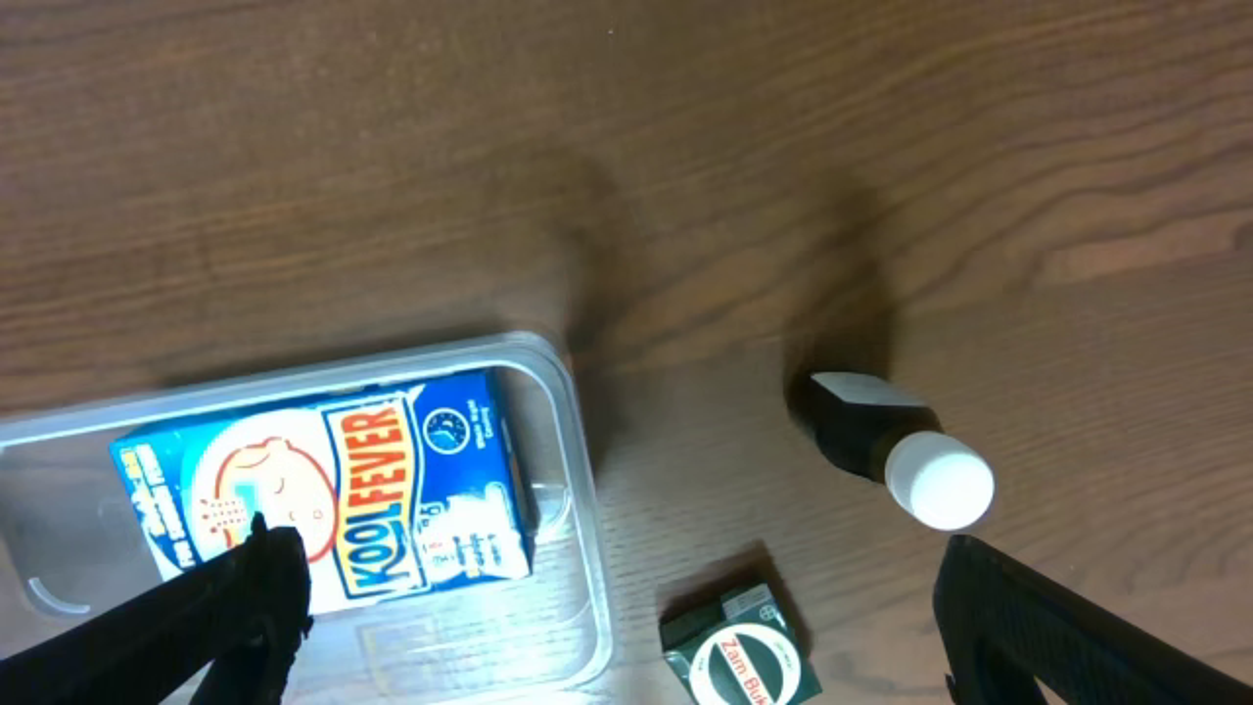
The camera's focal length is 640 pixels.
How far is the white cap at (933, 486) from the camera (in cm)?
22.3
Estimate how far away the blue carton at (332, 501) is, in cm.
30.3
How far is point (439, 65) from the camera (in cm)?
29.2
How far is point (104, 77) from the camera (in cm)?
28.9
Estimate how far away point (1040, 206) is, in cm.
31.0
